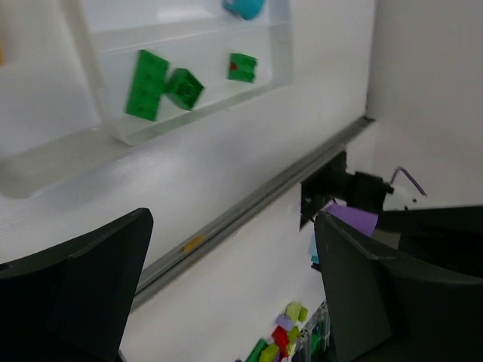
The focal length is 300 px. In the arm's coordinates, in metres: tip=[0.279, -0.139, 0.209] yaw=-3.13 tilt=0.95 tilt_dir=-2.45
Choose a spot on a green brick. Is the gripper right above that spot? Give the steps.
Green brick: pixel (148, 83)
Going straight down, the gripper lands at: (84, 153)
Offset right in the picture: about 0.069 m
Offset up in the picture: about 0.060 m
Picture right, in the arm's axes = (cos(yaw), sin(yaw)) = (cos(-3.13), sin(-3.13)) = (-1.000, -0.012)
Picture up, in the arm's axes = (-sin(yaw), cos(yaw)) = (0.012, -1.000)
Move = offset right * picture right + offset up * picture up = 0.069 * (-1.000, -0.012) + 0.060 * (0.012, -1.000) = (-0.068, -0.061) m
Target = tip + move = (0.279, -0.139) + (-0.068, -0.061) = (0.211, -0.200) m
Distance to move = sqrt((-0.068)^2 + (-0.061)^2) = 0.091 m
Lined up (within 0.02 m)? 0.091 >= 0.02, so no
